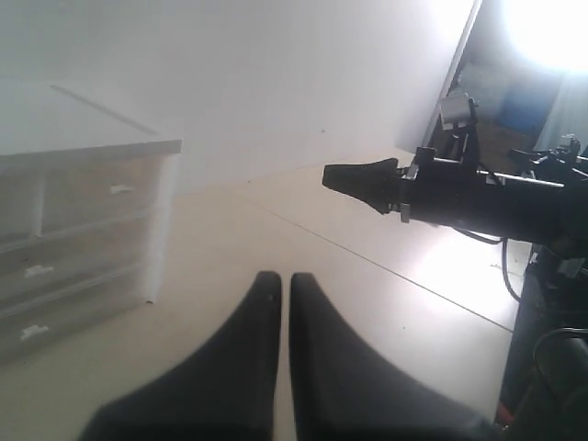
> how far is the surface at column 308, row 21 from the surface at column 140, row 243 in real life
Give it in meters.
0.680 m.
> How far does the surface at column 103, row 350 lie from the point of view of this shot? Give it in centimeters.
51.4 cm.
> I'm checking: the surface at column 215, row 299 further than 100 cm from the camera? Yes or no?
No.
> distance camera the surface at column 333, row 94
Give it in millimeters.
1216 mm.
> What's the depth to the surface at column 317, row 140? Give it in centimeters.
124.7 cm.
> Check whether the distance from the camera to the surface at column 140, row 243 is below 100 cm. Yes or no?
Yes.
